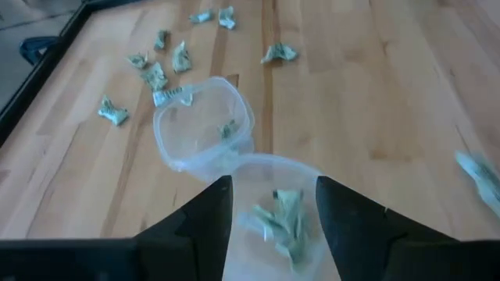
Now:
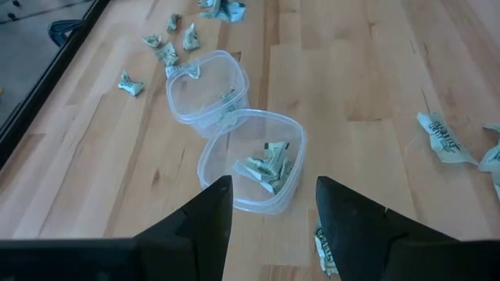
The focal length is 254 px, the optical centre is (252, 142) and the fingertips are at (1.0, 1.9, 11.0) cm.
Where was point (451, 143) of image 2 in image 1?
out of view
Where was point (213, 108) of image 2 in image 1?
[211, 152]
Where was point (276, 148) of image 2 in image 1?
[288, 201]
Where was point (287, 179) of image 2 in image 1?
[304, 237]
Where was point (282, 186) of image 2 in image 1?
[301, 250]
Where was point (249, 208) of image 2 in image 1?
out of view
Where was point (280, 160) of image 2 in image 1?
[294, 214]
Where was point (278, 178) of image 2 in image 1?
[294, 237]
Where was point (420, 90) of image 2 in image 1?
[454, 124]
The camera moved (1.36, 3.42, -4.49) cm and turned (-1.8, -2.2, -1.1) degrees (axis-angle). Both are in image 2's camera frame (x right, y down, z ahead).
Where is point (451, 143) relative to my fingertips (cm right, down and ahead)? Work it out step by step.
Same point in image 1: out of view, so can't triangulate
Depth ≈ 21.7 cm
Right of the camera ≈ 17.3 cm
Down from the camera ≈ 0.0 cm
Offset = (right, down, depth) - fingertips = (17.3, 0.0, 21.7) - (1.0, 1.9, 11.0) = (16.3, -1.9, 10.7) cm
Is that point where the fingertips would close? no
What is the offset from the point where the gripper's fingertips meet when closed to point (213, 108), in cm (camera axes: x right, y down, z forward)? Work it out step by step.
Same point in image 1: (211, 152)
Lens distortion: small
Without the rotation = (211, 152) rotated by (1.8, 2.2, 1.1) degrees = (221, 143)
Parallax in y = 143 - 108 = 35 px
Pixels from centre = 143 - 142 = 1 px
Depth = (focal length × move down - pixels from centre × move ahead) / parallax = (254 × 3.42 - 1 × (-4.49)) / 35 = (868.68 - (-4.49)) / 35 = 873.17 / 35 = 24.9 cm
Right of the camera = (x - centre x) × depth / focal length = (213 - 252) × 24.9 / 254 = -3.8 cm
Down from the camera = (y - centre y) × depth / focal length = (108 - 142) × 24.9 / 254 = -3.3 cm
Offset = (right, down, depth) - fingertips = (-3.8, -3.3, 24.9) - (1.0, 1.9, 11.0) = (-4.8, -5.2, 13.9) cm
Is that point where the fingertips would close? no
